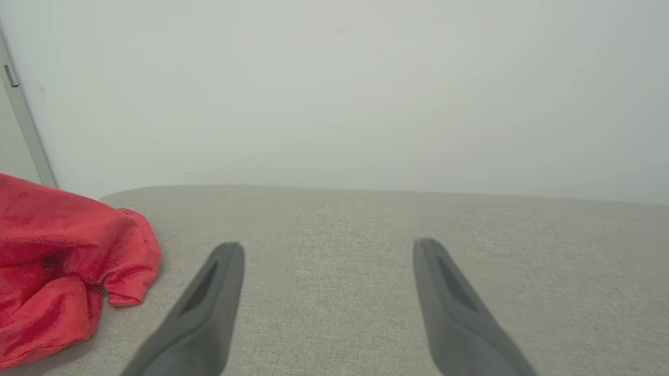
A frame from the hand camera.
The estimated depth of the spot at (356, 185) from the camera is 70 centimeters.
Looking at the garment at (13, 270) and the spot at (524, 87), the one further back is the spot at (524, 87).
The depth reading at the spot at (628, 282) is 31 centimeters.
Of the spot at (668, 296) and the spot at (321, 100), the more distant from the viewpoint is the spot at (321, 100).
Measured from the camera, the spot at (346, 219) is 42 centimeters away.
